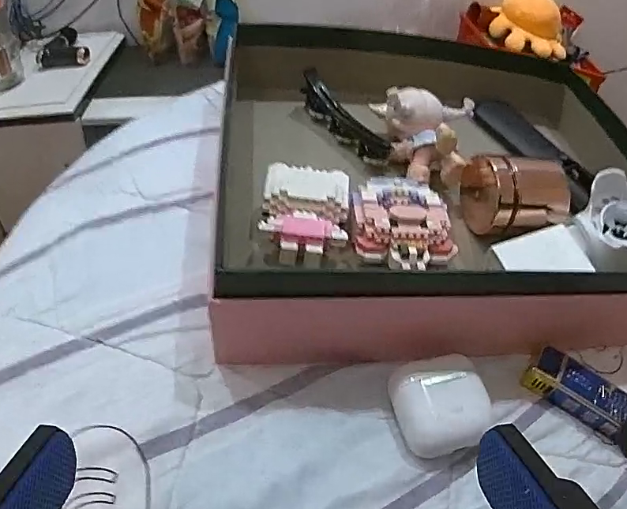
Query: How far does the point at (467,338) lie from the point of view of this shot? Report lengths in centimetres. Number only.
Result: 20.8
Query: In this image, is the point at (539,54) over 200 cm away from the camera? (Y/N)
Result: N
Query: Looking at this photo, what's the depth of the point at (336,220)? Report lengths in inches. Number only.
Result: 9.7
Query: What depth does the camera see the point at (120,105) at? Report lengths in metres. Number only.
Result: 0.903
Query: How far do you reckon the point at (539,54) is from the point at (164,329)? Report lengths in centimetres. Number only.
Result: 102.6
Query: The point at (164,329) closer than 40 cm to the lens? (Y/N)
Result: Y
